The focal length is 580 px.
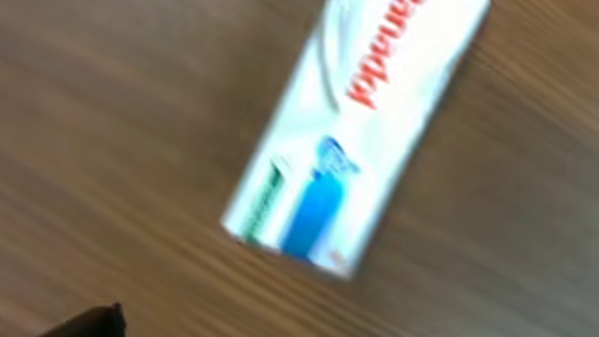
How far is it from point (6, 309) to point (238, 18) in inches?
6.34

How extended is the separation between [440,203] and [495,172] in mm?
27

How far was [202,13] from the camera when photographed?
224 millimetres

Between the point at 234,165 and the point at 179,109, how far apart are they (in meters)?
0.031

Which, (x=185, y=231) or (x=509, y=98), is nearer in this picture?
(x=509, y=98)

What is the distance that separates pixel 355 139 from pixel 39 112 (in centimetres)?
12.5

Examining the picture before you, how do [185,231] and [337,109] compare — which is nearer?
[337,109]

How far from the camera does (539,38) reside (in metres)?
0.214

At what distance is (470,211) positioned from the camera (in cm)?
24.2

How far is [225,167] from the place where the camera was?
244 mm

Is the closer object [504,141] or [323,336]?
[504,141]

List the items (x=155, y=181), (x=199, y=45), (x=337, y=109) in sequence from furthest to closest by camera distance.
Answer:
(x=155, y=181)
(x=199, y=45)
(x=337, y=109)

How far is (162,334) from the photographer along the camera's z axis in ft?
0.895

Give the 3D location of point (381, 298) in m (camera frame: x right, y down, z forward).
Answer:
(0.037, 0.058, 0.259)

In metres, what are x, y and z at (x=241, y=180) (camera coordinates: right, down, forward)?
(-0.022, 0.004, 0.245)

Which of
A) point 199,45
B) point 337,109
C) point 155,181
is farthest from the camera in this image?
point 155,181

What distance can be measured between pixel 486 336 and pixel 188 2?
194mm

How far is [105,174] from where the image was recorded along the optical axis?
0.249 m

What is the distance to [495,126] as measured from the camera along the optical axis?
228 millimetres

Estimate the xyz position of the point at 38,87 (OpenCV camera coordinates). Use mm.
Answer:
(-98, -31, 239)

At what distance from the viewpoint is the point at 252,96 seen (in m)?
0.233

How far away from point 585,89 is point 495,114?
0.128 ft

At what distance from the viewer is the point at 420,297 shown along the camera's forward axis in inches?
10.12
